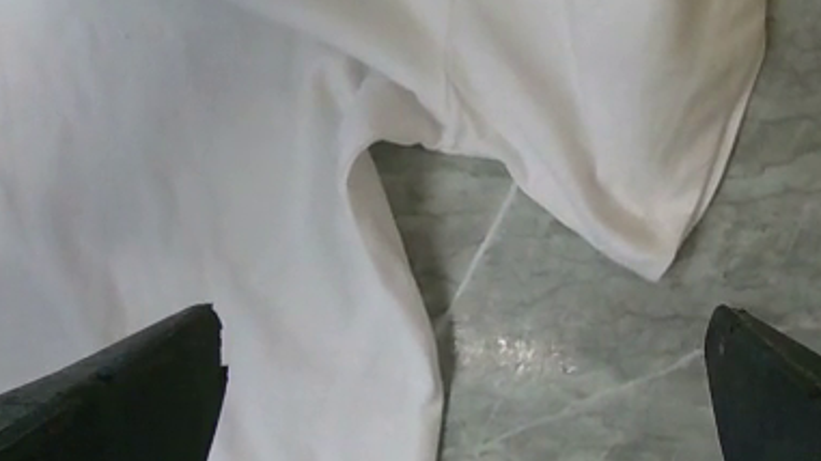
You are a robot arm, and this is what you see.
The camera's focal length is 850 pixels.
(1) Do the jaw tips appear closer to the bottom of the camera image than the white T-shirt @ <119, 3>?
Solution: yes
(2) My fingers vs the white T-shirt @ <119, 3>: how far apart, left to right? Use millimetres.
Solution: left by 147
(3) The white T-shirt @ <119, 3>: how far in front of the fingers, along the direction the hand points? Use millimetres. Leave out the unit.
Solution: 203
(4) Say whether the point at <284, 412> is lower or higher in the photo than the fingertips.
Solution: lower
